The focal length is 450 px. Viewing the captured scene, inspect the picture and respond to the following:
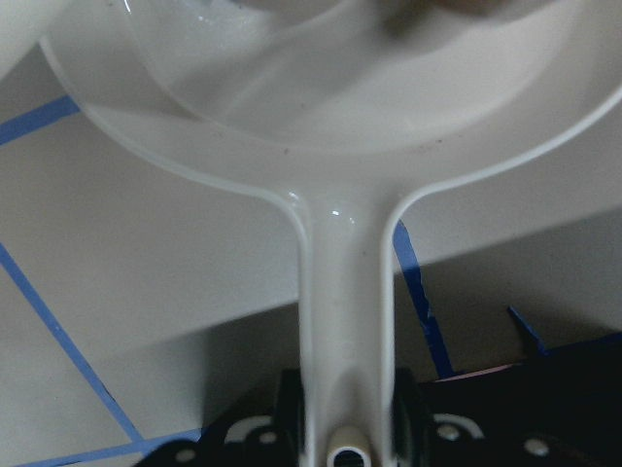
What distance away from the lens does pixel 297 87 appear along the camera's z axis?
19.2 cm

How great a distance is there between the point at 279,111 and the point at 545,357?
0.215 m

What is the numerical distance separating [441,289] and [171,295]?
0.165 meters

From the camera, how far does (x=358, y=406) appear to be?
13.9 centimetres

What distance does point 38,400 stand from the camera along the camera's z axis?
0.334 metres

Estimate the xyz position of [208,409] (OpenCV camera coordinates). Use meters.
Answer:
(-0.074, 0.124, 0.321)

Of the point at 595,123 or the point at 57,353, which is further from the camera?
the point at 57,353

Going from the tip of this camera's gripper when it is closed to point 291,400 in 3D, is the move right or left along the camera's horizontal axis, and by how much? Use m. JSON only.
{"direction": "left", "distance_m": 0.019}

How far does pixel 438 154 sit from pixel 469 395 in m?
0.158

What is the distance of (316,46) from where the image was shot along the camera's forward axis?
0.621 ft

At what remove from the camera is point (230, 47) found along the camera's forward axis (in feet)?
0.623

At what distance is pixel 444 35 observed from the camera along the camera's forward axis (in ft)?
0.600

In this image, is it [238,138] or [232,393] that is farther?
[232,393]

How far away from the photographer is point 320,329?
14.0 centimetres

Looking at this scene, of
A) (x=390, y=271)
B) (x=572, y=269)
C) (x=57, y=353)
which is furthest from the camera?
(x=57, y=353)

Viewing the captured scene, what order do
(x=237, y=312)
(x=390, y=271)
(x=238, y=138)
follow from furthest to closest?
1. (x=237, y=312)
2. (x=238, y=138)
3. (x=390, y=271)

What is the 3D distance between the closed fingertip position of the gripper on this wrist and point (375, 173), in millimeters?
85

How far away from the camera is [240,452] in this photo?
0.111m

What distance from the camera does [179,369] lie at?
1.009 feet

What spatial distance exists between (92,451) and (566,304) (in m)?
0.357

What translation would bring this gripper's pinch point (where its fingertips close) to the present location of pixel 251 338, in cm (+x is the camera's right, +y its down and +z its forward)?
(-5.2, 0.9, 13.0)

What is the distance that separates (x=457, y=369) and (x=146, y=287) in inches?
7.98

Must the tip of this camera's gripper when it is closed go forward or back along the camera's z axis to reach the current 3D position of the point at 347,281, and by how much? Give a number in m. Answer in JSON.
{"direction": "back", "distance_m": 0.019}

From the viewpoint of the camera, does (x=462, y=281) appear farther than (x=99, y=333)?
No

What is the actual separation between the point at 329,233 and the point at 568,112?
0.354 ft

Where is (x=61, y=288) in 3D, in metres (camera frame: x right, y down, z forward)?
(-0.160, 0.034, 0.288)

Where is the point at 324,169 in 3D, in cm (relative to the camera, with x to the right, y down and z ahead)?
(0.5, -2.7, 18.5)
